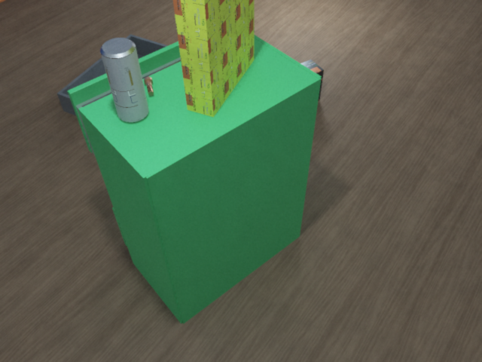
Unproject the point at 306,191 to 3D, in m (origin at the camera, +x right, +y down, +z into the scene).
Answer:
(0.190, 0.031, 1.352)

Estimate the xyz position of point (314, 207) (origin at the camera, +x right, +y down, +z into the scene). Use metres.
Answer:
(0.205, 0.075, 1.314)

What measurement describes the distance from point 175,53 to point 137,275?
1.822 ft

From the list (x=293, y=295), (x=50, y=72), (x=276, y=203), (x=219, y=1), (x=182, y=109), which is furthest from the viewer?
(x=50, y=72)

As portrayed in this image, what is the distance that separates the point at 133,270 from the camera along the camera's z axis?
119.1 cm

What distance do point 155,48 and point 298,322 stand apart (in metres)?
1.147

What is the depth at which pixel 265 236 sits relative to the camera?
1.109 m

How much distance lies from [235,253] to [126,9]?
4.706 ft

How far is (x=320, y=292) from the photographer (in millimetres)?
1141

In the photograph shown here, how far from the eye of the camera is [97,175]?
140.8 cm

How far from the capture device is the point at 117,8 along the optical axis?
6.749 feet

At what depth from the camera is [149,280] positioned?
3.748ft

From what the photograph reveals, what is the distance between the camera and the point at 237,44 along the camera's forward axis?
0.804m

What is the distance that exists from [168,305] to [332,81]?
1.009 metres

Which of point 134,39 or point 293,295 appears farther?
point 134,39

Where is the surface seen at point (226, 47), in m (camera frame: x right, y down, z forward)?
(-0.024, -0.217, 0.762)

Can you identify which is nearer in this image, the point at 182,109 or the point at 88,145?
the point at 182,109

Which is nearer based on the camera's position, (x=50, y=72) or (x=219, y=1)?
(x=219, y=1)

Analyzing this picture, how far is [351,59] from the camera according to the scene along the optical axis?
1.776 m

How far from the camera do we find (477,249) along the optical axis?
3.989ft

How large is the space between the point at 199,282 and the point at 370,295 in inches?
16.52

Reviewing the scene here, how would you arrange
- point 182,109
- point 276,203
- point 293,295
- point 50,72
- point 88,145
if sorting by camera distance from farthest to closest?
1. point 50,72
2. point 293,295
3. point 276,203
4. point 88,145
5. point 182,109

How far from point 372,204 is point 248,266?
416 mm
